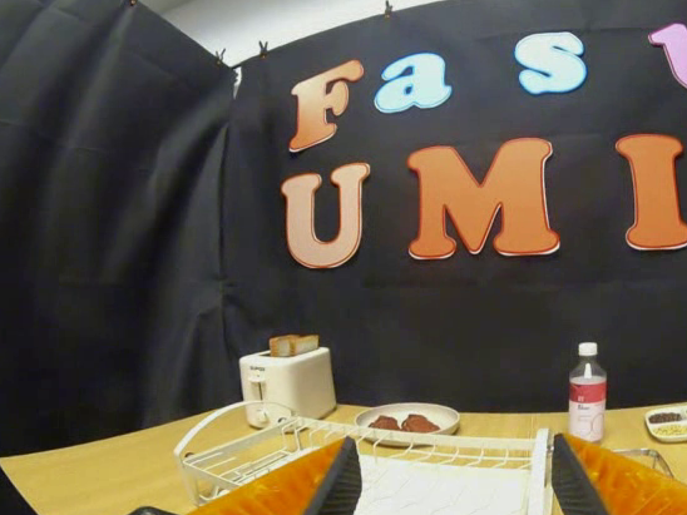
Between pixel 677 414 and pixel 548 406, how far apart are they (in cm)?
29.6

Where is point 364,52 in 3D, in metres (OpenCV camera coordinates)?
(0.022, -0.709, 1.102)

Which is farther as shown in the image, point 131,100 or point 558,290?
point 131,100

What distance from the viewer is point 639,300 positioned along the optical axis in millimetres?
667

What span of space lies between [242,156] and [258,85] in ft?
0.987

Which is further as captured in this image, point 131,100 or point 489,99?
point 131,100

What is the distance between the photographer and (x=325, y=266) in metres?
1.048

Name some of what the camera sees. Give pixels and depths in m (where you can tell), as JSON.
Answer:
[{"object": "red label", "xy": [586, 391], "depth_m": 0.477}, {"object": "small white toaster", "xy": [287, 381], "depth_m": 0.688}, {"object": "white wire dish rack", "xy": [424, 501]}]

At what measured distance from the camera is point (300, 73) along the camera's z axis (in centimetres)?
120.5

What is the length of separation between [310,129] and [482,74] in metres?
0.506

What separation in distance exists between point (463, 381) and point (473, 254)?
0.322m

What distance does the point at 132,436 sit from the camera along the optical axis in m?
0.659

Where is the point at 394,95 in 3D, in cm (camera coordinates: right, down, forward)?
(11.3, -49.8, 102.4)

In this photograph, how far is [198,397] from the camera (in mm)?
1050

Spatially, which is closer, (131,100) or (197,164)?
(131,100)

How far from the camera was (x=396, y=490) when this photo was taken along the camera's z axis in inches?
16.91

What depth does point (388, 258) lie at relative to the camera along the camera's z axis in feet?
3.154

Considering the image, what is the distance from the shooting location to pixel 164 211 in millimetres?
1102
